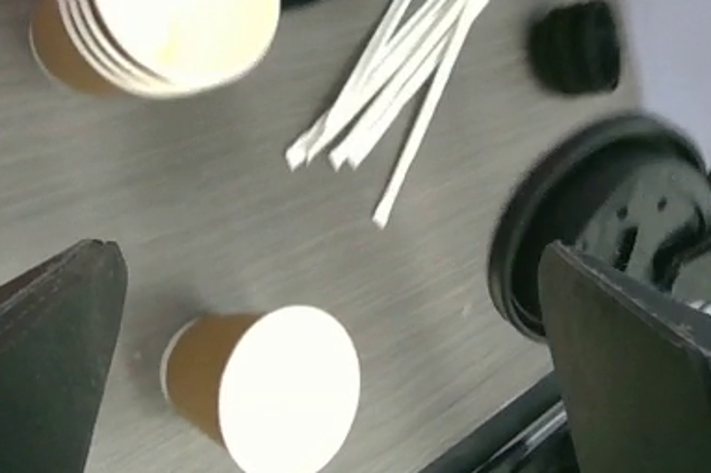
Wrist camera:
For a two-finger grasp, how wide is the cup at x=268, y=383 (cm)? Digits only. 10.3
